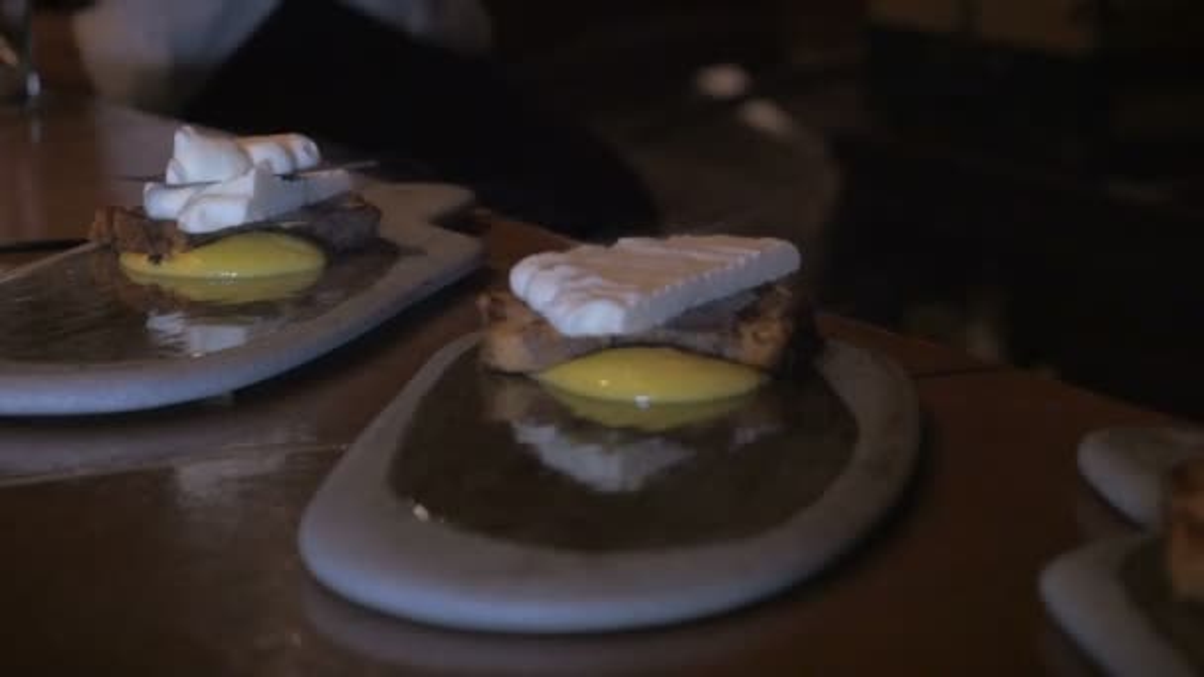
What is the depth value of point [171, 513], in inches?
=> 35 in from the camera.
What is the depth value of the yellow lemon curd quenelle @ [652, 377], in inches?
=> 37 in from the camera.
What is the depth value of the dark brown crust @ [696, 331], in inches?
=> 37 in from the camera.
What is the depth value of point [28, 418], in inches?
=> 38 in from the camera.
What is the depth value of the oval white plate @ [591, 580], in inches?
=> 31 in from the camera.
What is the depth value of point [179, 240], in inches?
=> 43 in from the camera.
